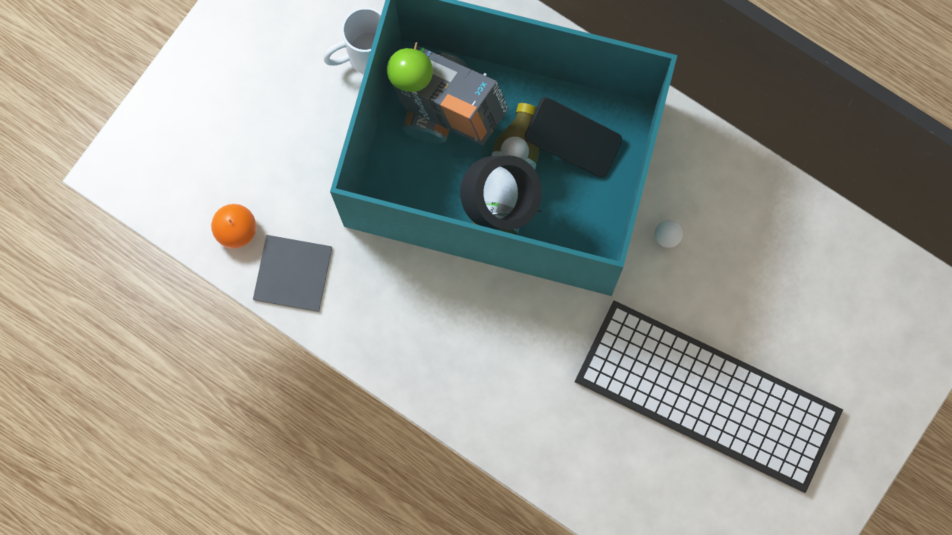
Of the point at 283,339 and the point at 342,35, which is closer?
the point at 342,35

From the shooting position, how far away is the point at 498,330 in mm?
2435

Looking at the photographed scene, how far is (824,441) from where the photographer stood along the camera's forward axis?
2387 millimetres

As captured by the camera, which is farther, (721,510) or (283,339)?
(283,339)

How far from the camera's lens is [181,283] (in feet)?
10.561

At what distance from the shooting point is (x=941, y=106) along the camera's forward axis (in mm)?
3272

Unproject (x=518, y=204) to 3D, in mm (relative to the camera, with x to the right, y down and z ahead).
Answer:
(60, -87, 2366)

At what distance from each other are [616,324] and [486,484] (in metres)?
0.813

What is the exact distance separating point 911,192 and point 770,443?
18.95 inches

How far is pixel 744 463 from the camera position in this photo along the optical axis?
2387mm

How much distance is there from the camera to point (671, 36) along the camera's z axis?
2.622m

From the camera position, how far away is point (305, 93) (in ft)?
8.214

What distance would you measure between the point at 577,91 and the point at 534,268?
28.9 cm

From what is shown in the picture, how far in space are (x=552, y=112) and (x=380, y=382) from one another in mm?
456

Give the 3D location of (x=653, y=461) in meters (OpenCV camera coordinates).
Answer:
(0.250, 0.273, 2.398)

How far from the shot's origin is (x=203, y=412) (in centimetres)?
317.2

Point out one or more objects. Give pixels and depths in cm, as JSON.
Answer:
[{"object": "tile", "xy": [292, 273], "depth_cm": 244.6}]
